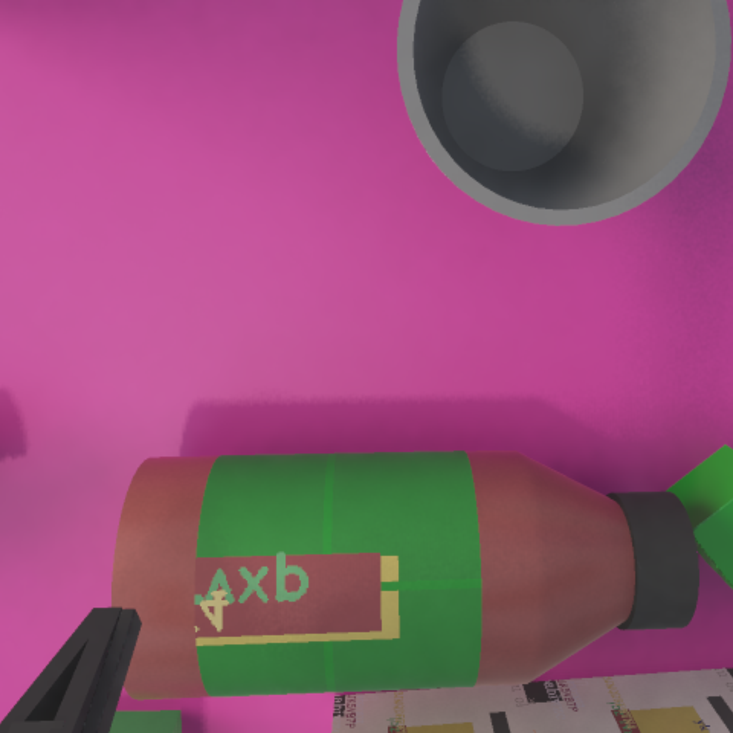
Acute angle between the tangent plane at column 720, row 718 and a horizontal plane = 90 deg
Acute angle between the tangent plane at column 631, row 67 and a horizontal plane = 78 deg
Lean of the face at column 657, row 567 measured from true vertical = 71 deg
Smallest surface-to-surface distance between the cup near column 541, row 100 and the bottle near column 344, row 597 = 53 millimetres
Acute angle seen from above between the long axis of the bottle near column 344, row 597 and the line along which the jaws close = 2 deg
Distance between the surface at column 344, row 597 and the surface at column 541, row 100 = 113 millimetres
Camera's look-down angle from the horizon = 79 deg
